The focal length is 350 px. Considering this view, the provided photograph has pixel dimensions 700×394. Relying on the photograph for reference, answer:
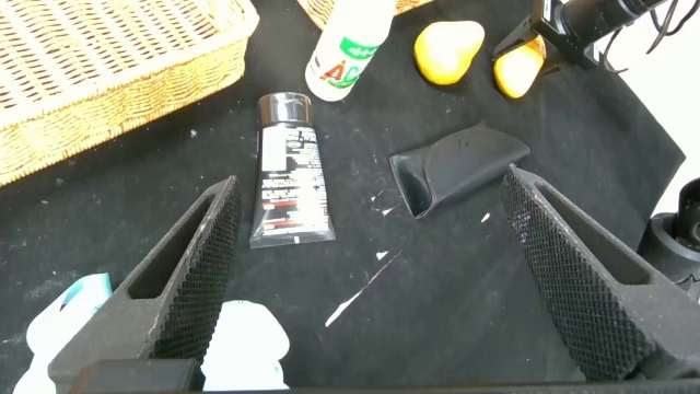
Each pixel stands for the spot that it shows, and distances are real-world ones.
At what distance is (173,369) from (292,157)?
0.25m

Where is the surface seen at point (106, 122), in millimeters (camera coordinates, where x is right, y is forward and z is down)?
(-177, 262, -55)

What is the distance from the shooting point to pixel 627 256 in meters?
0.08

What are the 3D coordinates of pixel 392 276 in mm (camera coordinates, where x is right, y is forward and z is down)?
(46, 331, 76)

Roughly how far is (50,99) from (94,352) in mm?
218

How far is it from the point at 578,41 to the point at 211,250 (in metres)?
0.49

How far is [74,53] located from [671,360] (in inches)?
15.46

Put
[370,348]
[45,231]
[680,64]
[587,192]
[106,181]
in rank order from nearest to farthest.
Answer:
[45,231], [106,181], [370,348], [587,192], [680,64]

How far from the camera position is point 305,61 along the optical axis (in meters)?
0.38

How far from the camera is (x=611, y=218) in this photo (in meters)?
0.49

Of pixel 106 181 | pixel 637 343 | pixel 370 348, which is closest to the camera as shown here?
pixel 637 343

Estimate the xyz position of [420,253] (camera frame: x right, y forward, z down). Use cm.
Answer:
(7.7, 35.2, 5.7)

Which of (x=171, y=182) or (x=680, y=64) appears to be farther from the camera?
(x=680, y=64)

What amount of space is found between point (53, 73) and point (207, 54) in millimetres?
129

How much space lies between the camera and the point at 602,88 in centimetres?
59.9

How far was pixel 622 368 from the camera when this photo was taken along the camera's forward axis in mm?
73

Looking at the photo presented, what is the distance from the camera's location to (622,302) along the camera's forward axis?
2.88 inches

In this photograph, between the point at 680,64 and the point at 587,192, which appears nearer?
the point at 587,192

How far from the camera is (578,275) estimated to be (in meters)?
0.09

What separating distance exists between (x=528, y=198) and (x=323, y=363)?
0.23 meters

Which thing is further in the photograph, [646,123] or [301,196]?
[646,123]

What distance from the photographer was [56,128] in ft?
0.77

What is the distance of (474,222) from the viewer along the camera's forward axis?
39.2 centimetres
